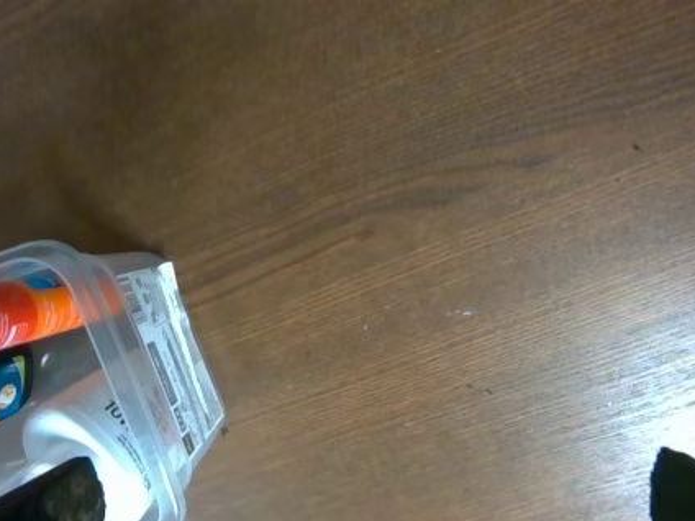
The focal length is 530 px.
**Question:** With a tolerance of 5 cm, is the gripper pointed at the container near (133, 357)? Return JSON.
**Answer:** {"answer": false}

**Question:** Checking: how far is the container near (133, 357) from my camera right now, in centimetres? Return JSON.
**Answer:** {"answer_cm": 22.3}

